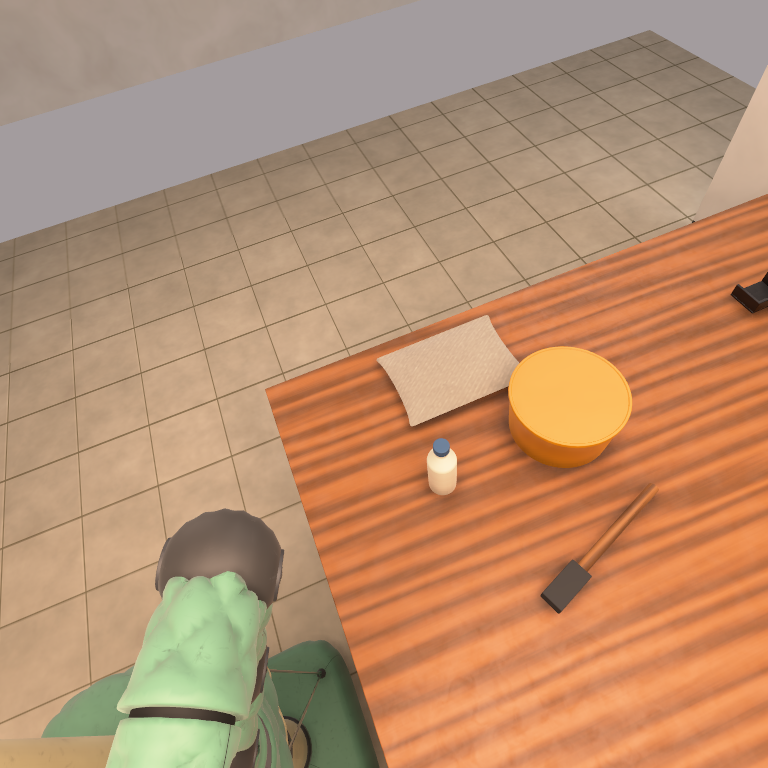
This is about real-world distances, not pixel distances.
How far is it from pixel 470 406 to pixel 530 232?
193.4cm

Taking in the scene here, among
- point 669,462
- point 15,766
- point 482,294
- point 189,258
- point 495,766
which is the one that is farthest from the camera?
point 189,258

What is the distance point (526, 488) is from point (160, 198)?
3.251m

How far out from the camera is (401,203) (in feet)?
10.096

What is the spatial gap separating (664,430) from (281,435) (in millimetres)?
870

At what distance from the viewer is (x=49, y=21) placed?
3822 mm

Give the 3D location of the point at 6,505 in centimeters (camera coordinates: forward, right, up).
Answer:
(222.2, -164.7, -53.0)

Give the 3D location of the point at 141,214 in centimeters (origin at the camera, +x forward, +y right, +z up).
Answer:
(330.2, -157.3, 109.9)

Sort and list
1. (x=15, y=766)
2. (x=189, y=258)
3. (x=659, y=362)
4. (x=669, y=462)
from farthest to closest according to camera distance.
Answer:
(x=189, y=258)
(x=659, y=362)
(x=669, y=462)
(x=15, y=766)

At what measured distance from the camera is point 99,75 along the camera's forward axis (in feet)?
13.741

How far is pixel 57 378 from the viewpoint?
2.598m

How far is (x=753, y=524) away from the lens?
3.263 feet

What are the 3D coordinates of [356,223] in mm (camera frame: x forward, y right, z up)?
(3019, -163, 952)

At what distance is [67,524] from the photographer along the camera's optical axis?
2140 millimetres

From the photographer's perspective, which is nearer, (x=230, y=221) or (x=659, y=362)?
(x=659, y=362)

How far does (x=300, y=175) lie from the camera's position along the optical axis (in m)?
3.351

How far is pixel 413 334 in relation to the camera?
1350mm

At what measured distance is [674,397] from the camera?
3.821 ft

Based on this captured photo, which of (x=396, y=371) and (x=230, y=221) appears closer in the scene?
(x=396, y=371)

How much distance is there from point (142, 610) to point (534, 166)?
3.108 meters

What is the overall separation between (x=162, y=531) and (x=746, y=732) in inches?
76.68

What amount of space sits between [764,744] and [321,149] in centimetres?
361.0

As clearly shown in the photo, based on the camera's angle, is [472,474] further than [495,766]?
Yes
